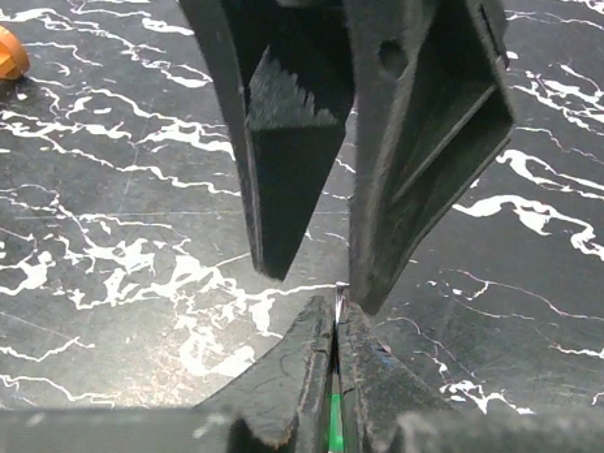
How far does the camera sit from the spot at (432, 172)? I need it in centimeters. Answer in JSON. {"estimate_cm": 17.9}
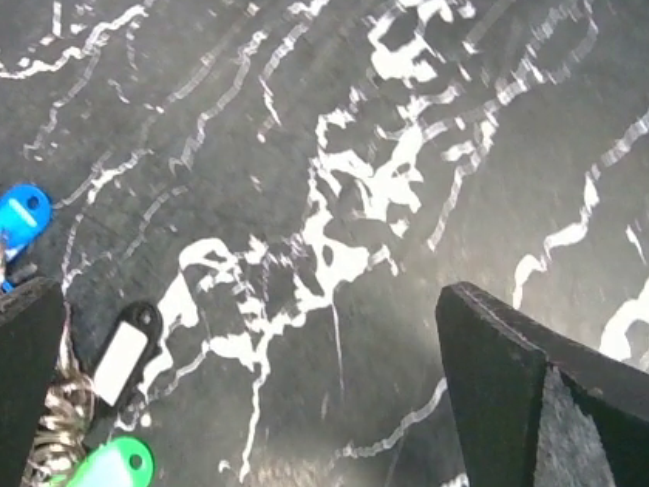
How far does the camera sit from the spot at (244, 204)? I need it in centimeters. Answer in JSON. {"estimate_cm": 26.8}
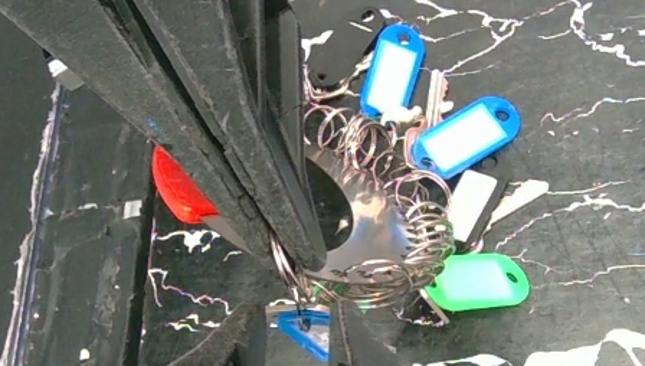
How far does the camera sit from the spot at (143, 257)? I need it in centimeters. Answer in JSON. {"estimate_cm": 30.2}
